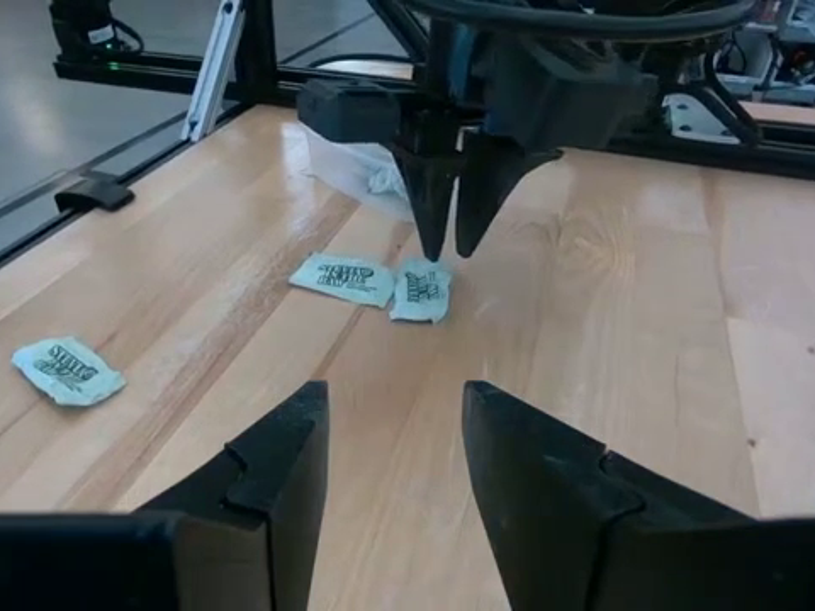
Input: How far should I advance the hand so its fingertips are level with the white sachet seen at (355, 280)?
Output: 0.219 m
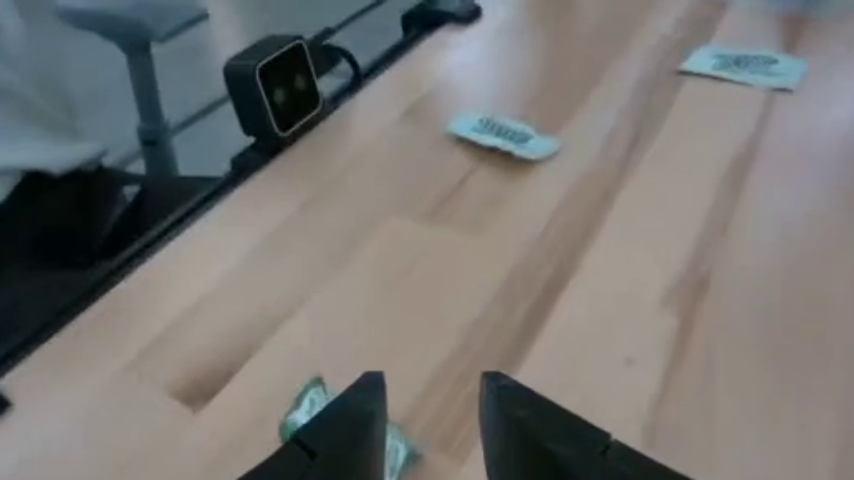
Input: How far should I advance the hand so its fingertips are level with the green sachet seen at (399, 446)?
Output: 0.050 m
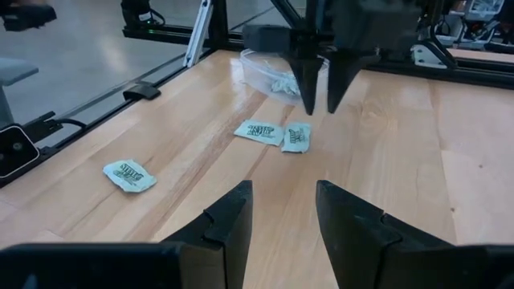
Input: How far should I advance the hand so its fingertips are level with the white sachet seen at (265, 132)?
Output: 0.219 m
